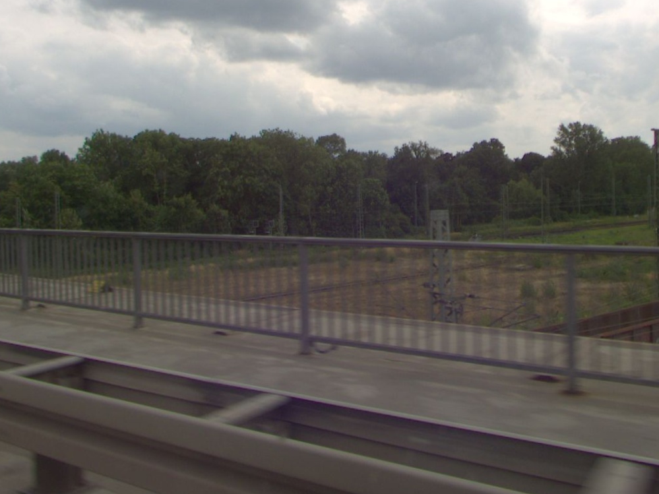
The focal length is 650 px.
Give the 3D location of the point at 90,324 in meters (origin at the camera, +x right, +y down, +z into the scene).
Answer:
(-2.60, 0.80, 7.39)

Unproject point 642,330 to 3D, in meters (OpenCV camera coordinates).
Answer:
(15.05, 3.85, 30.35)

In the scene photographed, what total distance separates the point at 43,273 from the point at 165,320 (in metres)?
2.22

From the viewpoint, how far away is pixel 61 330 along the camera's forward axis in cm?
707

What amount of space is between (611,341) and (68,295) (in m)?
25.6

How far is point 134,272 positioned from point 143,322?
0.53 m

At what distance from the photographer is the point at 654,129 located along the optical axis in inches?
1982

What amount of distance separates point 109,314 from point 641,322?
34191 millimetres

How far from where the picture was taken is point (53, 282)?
838 centimetres

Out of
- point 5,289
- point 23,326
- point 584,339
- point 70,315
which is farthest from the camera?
point 584,339

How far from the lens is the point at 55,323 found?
753cm

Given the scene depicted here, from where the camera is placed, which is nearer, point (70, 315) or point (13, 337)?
point (13, 337)

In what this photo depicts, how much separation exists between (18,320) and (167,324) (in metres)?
1.90

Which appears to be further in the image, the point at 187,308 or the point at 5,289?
the point at 5,289

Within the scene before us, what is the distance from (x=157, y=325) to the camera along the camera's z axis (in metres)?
7.21

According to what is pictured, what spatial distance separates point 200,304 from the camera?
336 inches

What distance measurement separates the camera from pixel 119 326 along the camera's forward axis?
287 inches

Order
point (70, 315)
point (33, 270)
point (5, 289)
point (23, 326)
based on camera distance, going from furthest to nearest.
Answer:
point (5, 289), point (33, 270), point (70, 315), point (23, 326)

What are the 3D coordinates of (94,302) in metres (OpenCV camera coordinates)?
(-3.09, 0.68, 8.90)

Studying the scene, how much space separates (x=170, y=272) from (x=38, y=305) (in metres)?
2.60

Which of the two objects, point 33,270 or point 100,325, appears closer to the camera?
point 100,325

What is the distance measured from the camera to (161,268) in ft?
23.2

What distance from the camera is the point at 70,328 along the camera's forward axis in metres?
7.20
